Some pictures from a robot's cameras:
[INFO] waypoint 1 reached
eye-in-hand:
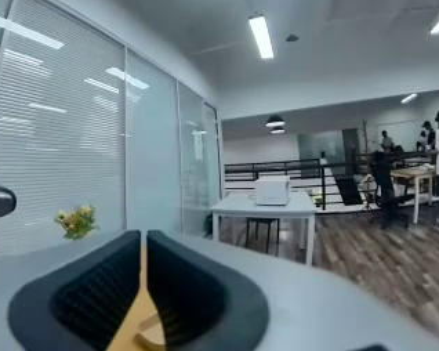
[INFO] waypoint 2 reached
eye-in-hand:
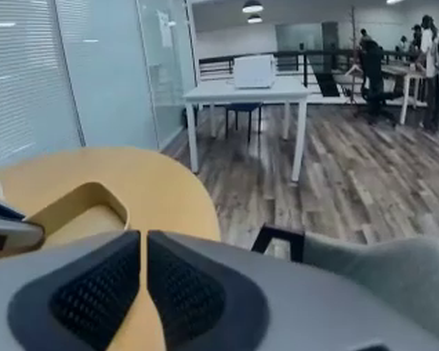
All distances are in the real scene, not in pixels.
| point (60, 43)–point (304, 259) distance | 5.2 ft. |
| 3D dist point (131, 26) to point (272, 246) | 7.2 ft. |
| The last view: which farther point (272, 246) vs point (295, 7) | Point (295, 7). |
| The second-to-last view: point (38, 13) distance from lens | 2.3 ft. |
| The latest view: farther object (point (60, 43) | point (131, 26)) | Point (131, 26). |
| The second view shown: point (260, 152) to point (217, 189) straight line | 2.9 ft. |
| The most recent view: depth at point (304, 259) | 2.0 ft. |
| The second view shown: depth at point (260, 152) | 8.2 ft. |
